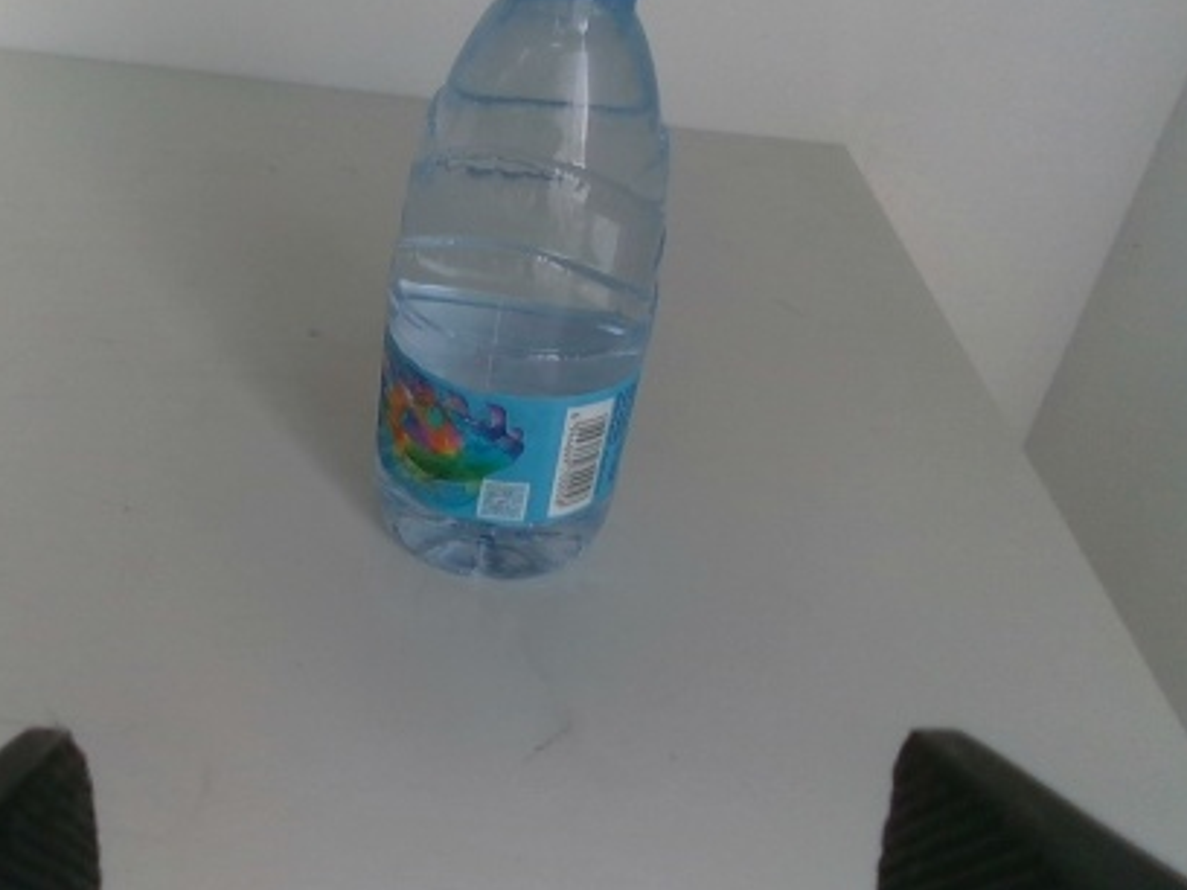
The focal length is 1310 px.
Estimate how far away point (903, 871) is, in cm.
11.3
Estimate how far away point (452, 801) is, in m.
0.286
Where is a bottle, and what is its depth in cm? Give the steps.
Location: (533, 207)
Opposite edges: (400, 240), (654, 269)
Size in the image = √((654 - 400)² + (269 - 240)²) = 256 px
Actual size ≈ 5.9 cm
Depth = focal length · actual size / size in the image = 1310 · 5.9 / 256 = 30.2 cm
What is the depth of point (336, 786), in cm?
28.6
